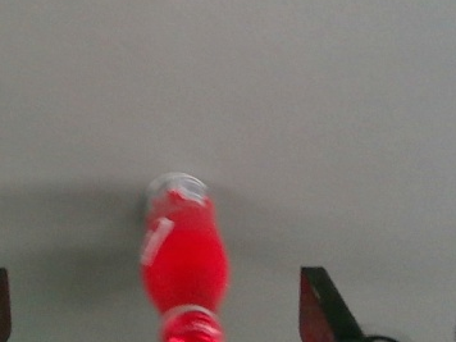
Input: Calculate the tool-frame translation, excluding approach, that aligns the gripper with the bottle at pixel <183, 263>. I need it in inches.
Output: Go 0.4 inches to the right and 1.6 inches down.
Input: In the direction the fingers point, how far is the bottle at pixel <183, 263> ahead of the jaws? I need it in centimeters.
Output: 9.9 centimeters along the approach axis.
